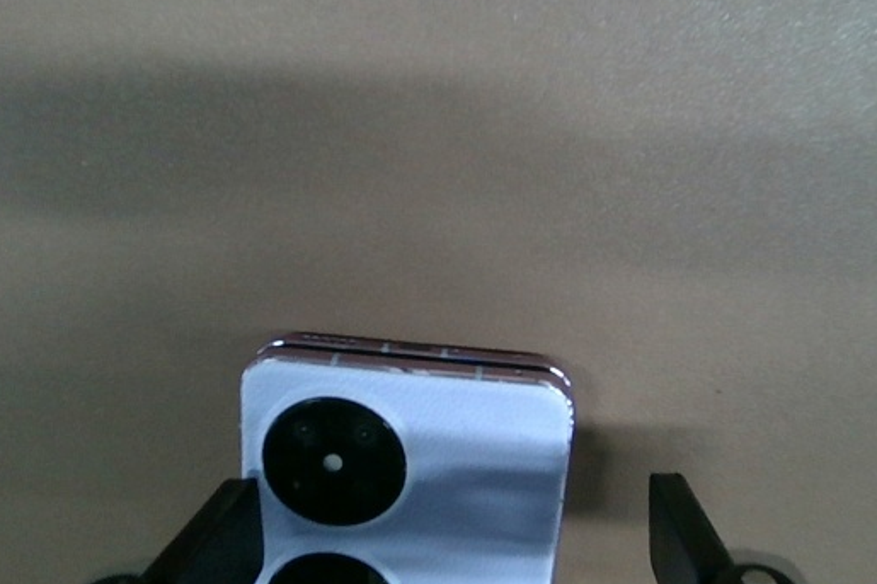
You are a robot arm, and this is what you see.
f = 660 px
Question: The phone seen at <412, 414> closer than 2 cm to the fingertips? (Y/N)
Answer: N

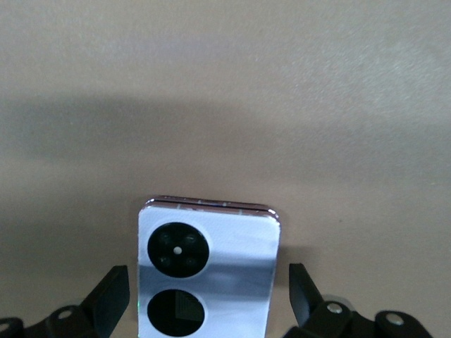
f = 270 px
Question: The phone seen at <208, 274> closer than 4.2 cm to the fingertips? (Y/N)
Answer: Y

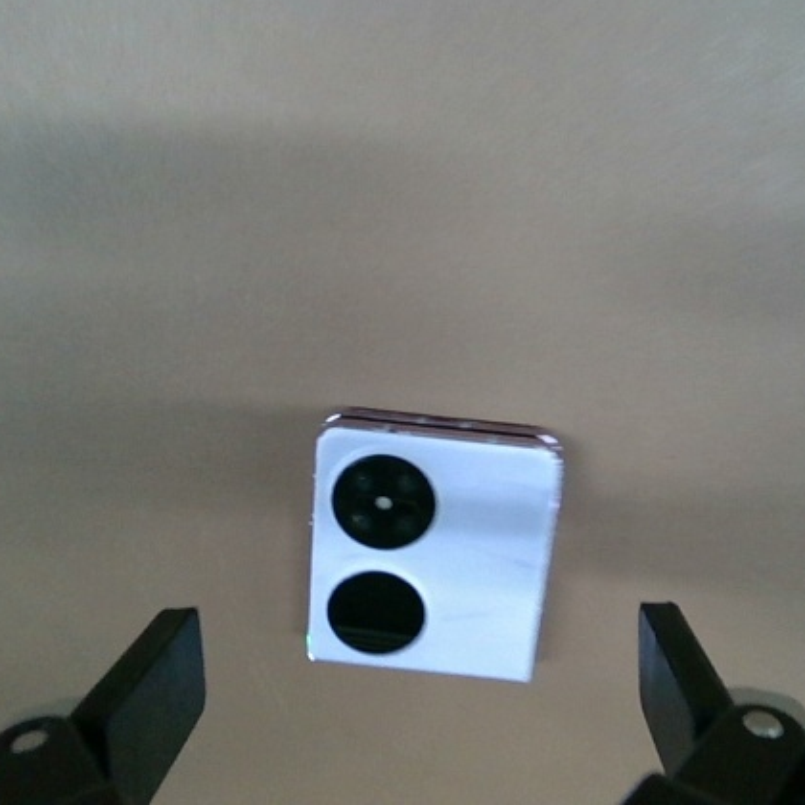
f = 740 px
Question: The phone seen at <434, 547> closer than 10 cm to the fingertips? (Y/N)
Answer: Y

